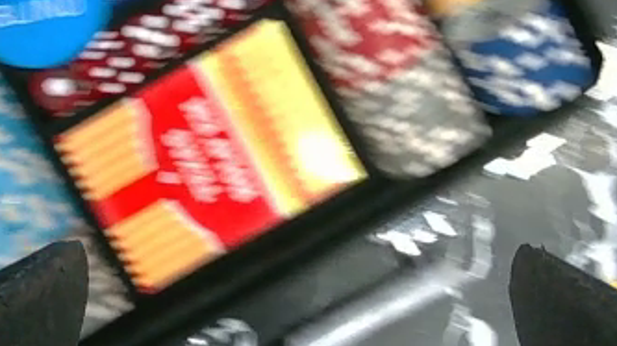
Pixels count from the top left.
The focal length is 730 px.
### For alignment with the blue disc at 34,6, is a rightward move of the end effector required?
no

### how far forward along the approach axis is the blue disc at 34,6 relative to the finger tips
In cm, please.
13

